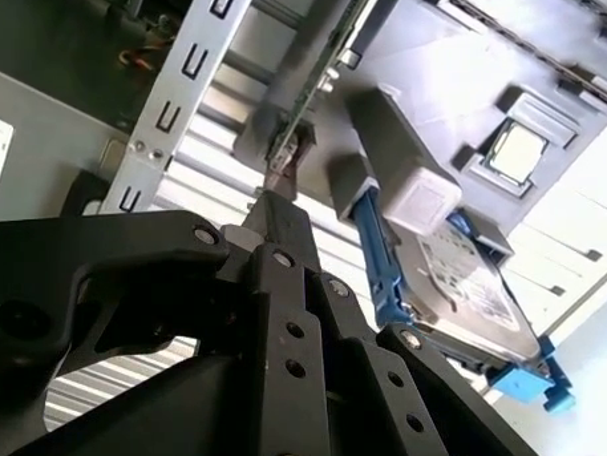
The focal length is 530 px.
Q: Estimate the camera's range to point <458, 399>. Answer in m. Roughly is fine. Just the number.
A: 0.10
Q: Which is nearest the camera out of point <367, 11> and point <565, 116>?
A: point <367, 11>
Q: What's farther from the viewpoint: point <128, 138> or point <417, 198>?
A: point <417, 198>
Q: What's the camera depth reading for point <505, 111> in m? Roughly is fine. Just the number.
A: 0.36
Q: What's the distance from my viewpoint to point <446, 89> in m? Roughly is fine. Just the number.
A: 0.36
